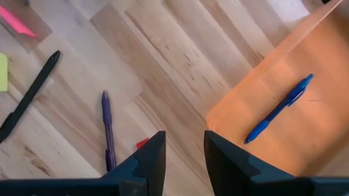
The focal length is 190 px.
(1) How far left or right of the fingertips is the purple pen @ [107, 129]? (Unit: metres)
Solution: left: 0.095 m
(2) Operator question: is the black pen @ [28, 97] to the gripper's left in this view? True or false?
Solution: true
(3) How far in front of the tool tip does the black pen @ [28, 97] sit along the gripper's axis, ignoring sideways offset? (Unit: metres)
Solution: roughly 0.141 m
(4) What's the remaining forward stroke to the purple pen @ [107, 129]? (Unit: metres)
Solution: roughly 0.137 m
